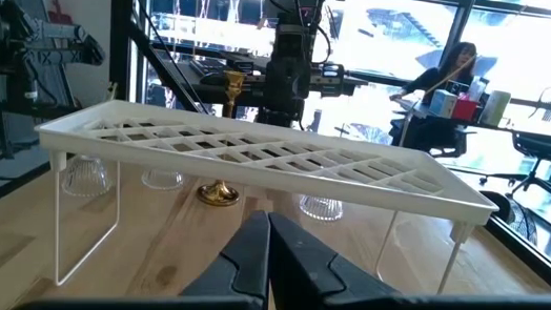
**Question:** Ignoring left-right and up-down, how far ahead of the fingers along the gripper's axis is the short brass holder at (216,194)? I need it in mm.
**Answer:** 375 millimeters.

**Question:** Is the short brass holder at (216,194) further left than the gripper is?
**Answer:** Yes.

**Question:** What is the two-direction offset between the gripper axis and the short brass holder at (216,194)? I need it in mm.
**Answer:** Left 48 millimeters, down 171 millimeters.

